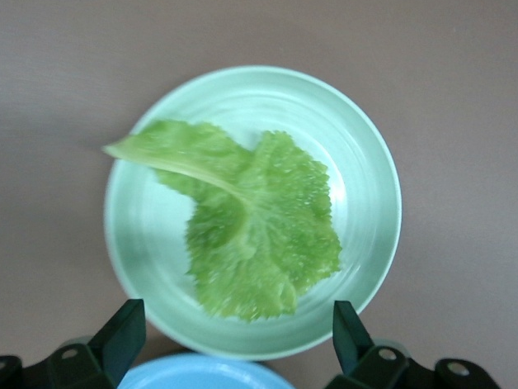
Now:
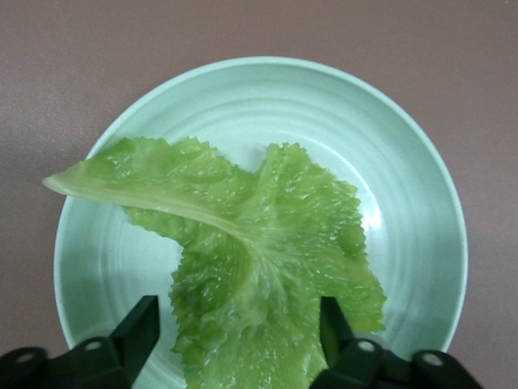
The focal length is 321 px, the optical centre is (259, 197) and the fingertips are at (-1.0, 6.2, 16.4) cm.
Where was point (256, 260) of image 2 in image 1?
[249, 214]
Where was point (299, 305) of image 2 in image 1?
[279, 249]
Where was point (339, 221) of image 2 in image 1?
[312, 191]
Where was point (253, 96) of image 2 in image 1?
[255, 93]
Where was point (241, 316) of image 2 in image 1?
[236, 253]
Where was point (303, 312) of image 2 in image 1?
[281, 255]
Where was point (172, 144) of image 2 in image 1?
[193, 126]
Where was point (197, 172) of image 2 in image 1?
[210, 148]
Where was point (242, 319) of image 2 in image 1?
[237, 255]
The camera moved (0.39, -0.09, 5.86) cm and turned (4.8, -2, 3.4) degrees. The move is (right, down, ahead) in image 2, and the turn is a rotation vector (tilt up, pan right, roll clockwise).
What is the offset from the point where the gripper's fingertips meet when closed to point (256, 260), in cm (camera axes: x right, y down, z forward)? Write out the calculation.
Same point in image 1: (249, 214)
Lens distortion: small
With the camera's turn undone = (249, 214) rotated by (-4.8, 2, -3.4) degrees = (262, 241)
Disparity in y = 241 - 260 = -19 px
Pixels from centre = 241 - 197 = 44 px
Depth = (focal length · move down - pixels from centre · move ahead) / disparity = (321 · (-0.09) - 44 · 5.86) / (-19) = (-28.89 - 257.84) / (-19) = -286.73 / (-19) = 15.1 cm
Right of the camera = (x - centre x) · depth / focal length = (256 - 259) · 15.1 / 321 = -0.1 cm
Down from the camera = (y - centre y) · depth / focal length = (260 - 197) · 15.1 / 321 = 3.0 cm
Offset = (right, down, depth) - fingertips = (-0.1, 3.0, 15.1) - (-1.0, 6.2, 16.4) = (0.9, -3.2, -1.3) cm
Between the fingers? no
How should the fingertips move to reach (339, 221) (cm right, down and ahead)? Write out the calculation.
Same point in image 1: (312, 191)
Lens distortion: small
With the camera's turn undone = (312, 191) rotated by (-4.8, 2, -3.4) degrees = (324, 214)
Disparity in x = 324 - 339 = -15 px
Pixels from centre = 324 - 259 = 65 px
Depth = (focal length · move right - pixels from centre · move ahead) / disparity = (321 · 0.39 - 65 · 5.86) / (-15) = (125.19 - 380.9) / (-15) = -255.71 / (-15) = 17.0 cm
Right of the camera = (x - centre x) · depth / focal length = (339 - 259) · 17.0 / 321 = 4.2 cm
Down from the camera = (y - centre y) · depth / focal length = (221 - 197) · 17.0 / 321 = 1.3 cm
Offset = (right, down, depth) - fingertips = (4.2, 1.3, 17.0) - (-1.0, 6.2, 16.4) = (5.2, -4.9, 0.6) cm
Between the fingers? no
